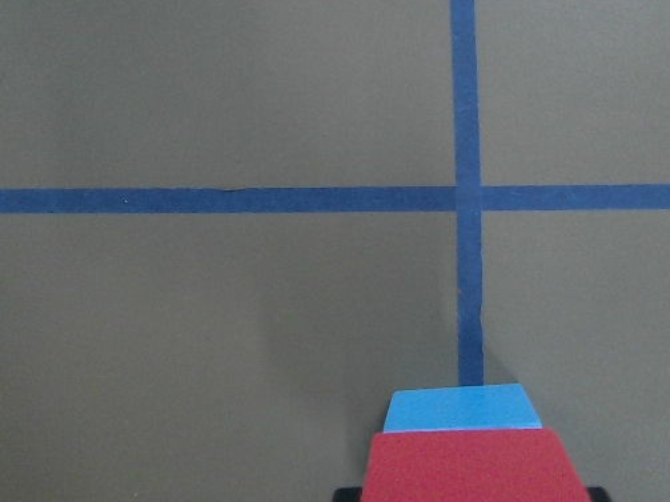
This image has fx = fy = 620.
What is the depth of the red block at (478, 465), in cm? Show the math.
Actual size: about 5.1 cm
Edges: (369, 465), (572, 465)
Size in pixels = 572 - 369 = 203 px
Depth = focal length * actual size / size in pixels = 620 * 5.1 / 203 = 15.6 cm
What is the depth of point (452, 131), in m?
0.25
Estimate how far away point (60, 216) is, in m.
0.25
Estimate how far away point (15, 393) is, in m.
0.25
